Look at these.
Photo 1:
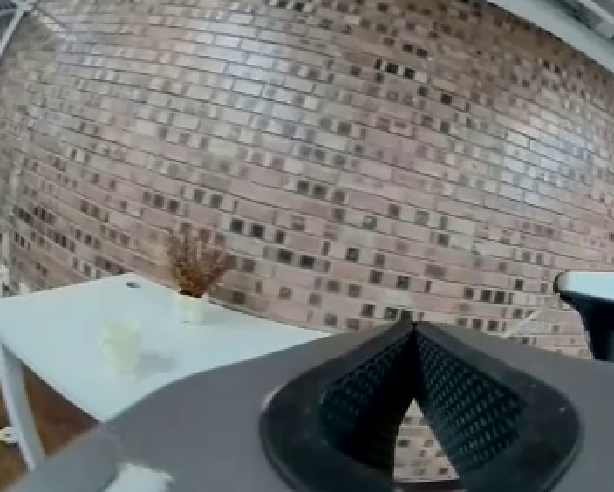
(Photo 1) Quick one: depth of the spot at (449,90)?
About 809 mm
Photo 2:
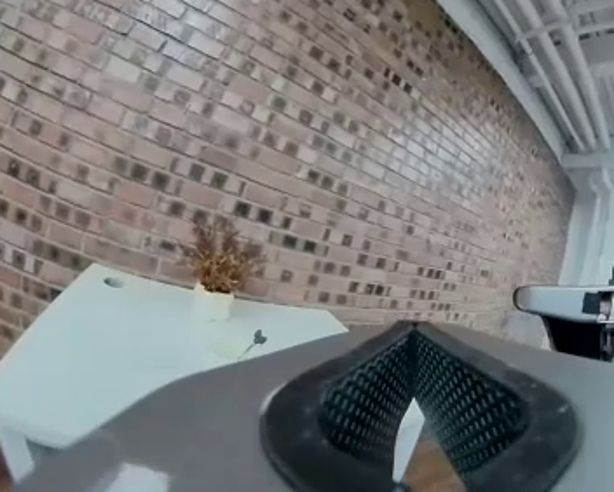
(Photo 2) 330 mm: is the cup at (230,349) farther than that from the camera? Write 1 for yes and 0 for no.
1
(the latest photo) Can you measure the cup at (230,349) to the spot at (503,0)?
About 2018 mm
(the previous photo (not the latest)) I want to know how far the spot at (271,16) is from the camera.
About 898 mm
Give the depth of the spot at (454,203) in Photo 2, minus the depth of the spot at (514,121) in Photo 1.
470 mm
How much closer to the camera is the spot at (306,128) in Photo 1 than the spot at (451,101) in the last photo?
181 mm
